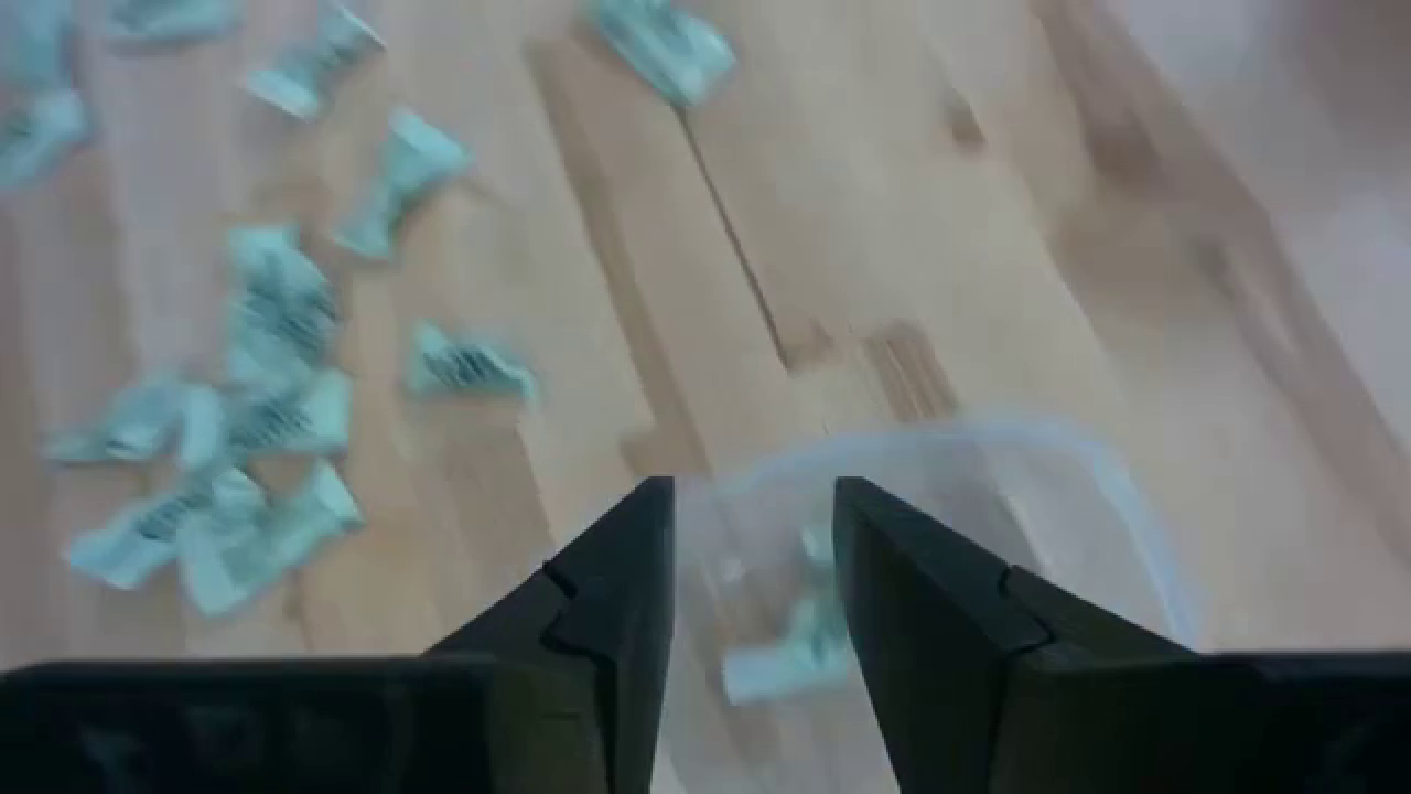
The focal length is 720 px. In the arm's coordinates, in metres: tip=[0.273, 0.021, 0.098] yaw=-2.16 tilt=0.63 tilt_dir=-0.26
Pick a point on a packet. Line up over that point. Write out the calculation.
Packet: pixel (785, 649)
Where the gripper would land: (818, 539)
Error right in the image ≈ -0.010 m
Error up in the image ≈ -0.031 m
Image right, in the arm's axes = (cos(yaw), sin(yaw)) = (cos(-2.16), sin(-2.16)) = (-0.556, -0.831)
Image up, in the arm's axes = (-sin(yaw), cos(yaw)) = (0.831, -0.556)
Move = error right × image right + error up × image up = -0.010 × (-0.556, -0.831) + (-0.031) × (0.831, -0.556) = (-0.020, 0.026) m
Target = tip + move = (0.273, 0.021) + (-0.020, 0.026) = (0.253, 0.047) m
Distance to move = √((-0.020)² + 0.026²) = 0.033 m
Already lined up (within 0.02 m)? 0.033 ≥ 0.02, so no
